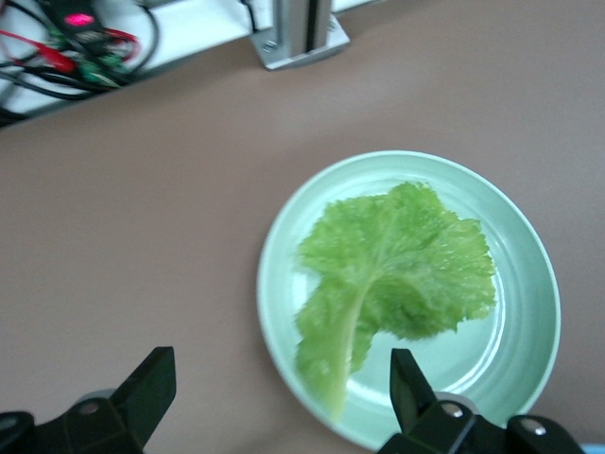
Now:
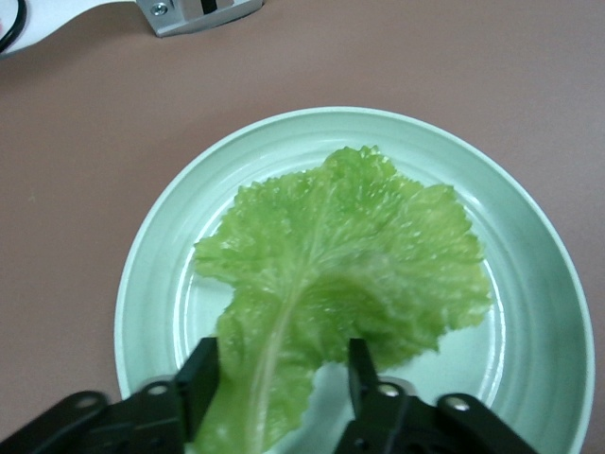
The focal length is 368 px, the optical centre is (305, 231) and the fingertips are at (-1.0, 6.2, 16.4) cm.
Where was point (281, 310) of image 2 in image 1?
[357, 295]
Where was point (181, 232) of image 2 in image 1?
[290, 233]
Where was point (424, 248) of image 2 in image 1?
[454, 262]
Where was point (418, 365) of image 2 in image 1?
[441, 339]
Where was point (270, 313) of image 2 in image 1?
[348, 295]
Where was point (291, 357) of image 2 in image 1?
[360, 325]
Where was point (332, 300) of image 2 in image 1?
[388, 290]
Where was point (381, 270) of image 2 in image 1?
[425, 276]
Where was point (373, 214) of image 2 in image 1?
[420, 232]
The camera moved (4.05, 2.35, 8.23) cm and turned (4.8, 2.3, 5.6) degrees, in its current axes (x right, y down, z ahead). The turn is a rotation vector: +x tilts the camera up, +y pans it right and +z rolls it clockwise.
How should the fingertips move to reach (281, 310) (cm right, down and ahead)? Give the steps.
Same point in image 1: (357, 295)
Lens distortion: small
Corrected for the turn = (357, 295) rotated by (-4.8, -2.3, -5.6) degrees = (350, 322)
Shift in x = 350 - 281 = 69 px
Pixels from centre = 350 - 305 = 45 px
Depth = (focal length × move right - pixels from centre × move ahead) / shift = (368 × 4.05 - 45 × 8.23) / 69 = (1490.4 - 370.35) / 69 = 1120.05 / 69 = 16.2 cm
Right of the camera = (x - centre x) × depth / focal length = (281 - 305) × 16.2 / 368 = -1.1 cm
Down from the camera = (y - centre y) × depth / focal length = (310 - 231) × 16.2 / 368 = 3.5 cm
Offset = (right, down, depth) - fingertips = (-1.1, 3.5, 16.2) - (-1.0, 6.2, 16.4) = (-0.1, -2.7, -0.2) cm
Between the fingers? no
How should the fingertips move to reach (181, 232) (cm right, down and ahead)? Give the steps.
Same point in image 1: (290, 233)
Lens distortion: small
Corrected for the turn = (290, 233) rotated by (-4.8, -2.3, -5.6) degrees = (277, 266)
Shift in x = 277 - 181 = 96 px
Pixels from centre = 277 - 305 = -28 px
Depth = (focal length × move right - pixels from centre × move ahead) / shift = (368 × 4.05 - (-28) × 8.23) / 96 = (1490.4 - (-230.44)) / 96 = 1720.84 / 96 = 17.9 cm
Right of the camera = (x - centre x) × depth / focal length = (181 - 305) × 17.9 / 368 = -6.0 cm
Down from the camera = (y - centre y) × depth / focal length = (232 - 231) × 17.9 / 368 = 0.0 cm
Offset = (right, down, depth) - fingertips = (-6.0, 0.0, 17.9) - (-1.0, 6.2, 16.4) = (-5.0, -6.2, 1.5) cm
Between the fingers? no
